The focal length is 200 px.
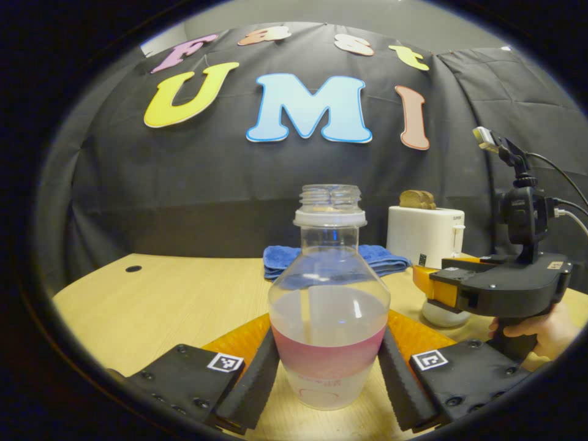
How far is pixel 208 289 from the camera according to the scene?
1.251 ft

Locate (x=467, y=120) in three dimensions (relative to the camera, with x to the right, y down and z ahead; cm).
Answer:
(76.0, -54.2, 51.0)

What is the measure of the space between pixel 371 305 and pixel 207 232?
1.851 feet

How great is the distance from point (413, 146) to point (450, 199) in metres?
0.280

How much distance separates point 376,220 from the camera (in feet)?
1.850

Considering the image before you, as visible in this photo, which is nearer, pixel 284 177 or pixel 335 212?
pixel 335 212

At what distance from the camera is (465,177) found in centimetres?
54.3

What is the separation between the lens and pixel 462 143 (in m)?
0.529

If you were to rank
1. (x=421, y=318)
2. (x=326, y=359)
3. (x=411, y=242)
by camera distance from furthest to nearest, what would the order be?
(x=411, y=242)
(x=421, y=318)
(x=326, y=359)

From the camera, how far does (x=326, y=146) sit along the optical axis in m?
0.525

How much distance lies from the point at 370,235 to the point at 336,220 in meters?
0.533

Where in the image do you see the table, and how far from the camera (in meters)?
(164,299), 0.317 meters

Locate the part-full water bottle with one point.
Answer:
[328, 306]

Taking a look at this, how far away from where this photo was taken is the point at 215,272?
47.6 centimetres

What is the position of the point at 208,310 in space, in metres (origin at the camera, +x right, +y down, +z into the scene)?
(-0.165, 0.183, 0.303)

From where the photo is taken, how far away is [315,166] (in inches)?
20.93

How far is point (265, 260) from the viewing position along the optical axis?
45.7 cm

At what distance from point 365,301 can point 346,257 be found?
0.026 m
